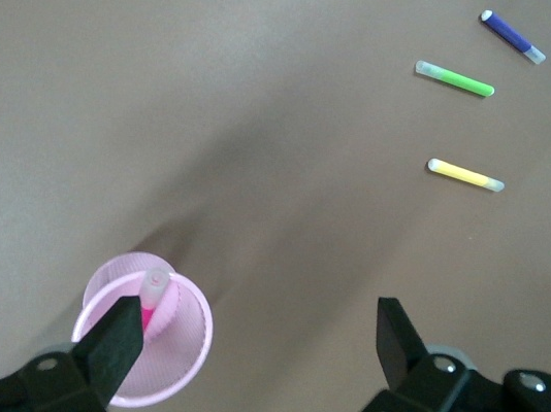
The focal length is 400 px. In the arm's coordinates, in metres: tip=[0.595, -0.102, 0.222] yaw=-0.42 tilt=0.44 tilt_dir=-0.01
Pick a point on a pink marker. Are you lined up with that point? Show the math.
Pink marker: pixel (156, 278)
Where the gripper would land: (179, 256)
Offset right in the image ≈ -0.031 m
Offset up in the image ≈ 0.000 m
Image right, in the arm's axes = (cos(yaw), sin(yaw)) = (cos(-0.42), sin(-0.42)) = (0.913, -0.408)
Image up, in the arm's axes = (-sin(yaw), cos(yaw)) = (0.408, 0.913)
Move = offset right * image right + offset up * image up = -0.031 * (0.913, -0.408) + 0.000 * (0.408, 0.913) = (-0.028, 0.013) m
New position = tip + move = (0.595, -0.102) + (-0.028, 0.013) = (0.567, -0.089) m
Length of the move = sqrt((-0.028)^2 + 0.013^2) = 0.031 m
Lined up (within 0.02 m)? 0.031 >= 0.02, so no
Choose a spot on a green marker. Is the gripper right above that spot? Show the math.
Green marker: pixel (426, 69)
Where the gripper would land: (179, 256)
Offset right in the image ≈ 0.300 m
Offset up in the image ≈ 0.212 m
Image right, in the arm's axes = (cos(yaw), sin(yaw)) = (cos(-0.42), sin(-0.42)) = (0.913, -0.408)
Image up, in the arm's axes = (-sin(yaw), cos(yaw)) = (0.408, 0.913)
Move = offset right * image right + offset up * image up = 0.300 * (0.913, -0.408) + 0.212 * (0.408, 0.913) = (0.360, 0.071) m
New position = tip + move = (0.595, -0.102) + (0.360, 0.071) = (0.955, -0.031) m
Length of the move = sqrt(0.360^2 + 0.071^2) = 0.367 m
Lined up (within 0.02 m)? 0.367 >= 0.02, so no
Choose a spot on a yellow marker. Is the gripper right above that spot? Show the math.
Yellow marker: pixel (435, 165)
Where the gripper would land: (179, 256)
Offset right in the image ≈ 0.312 m
Offset up in the image ≈ 0.091 m
Image right, in the arm's axes = (cos(yaw), sin(yaw)) = (cos(-0.42), sin(-0.42)) = (0.913, -0.408)
Image up, in the arm's axes = (-sin(yaw), cos(yaw)) = (0.408, 0.913)
Move = offset right * image right + offset up * image up = 0.312 * (0.913, -0.408) + 0.091 * (0.408, 0.913) = (0.322, -0.044) m
New position = tip + move = (0.595, -0.102) + (0.322, -0.044) = (0.917, -0.146) m
Length of the move = sqrt(0.322^2 + (-0.044)^2) = 0.325 m
Lined up (within 0.02 m)? 0.325 >= 0.02, so no
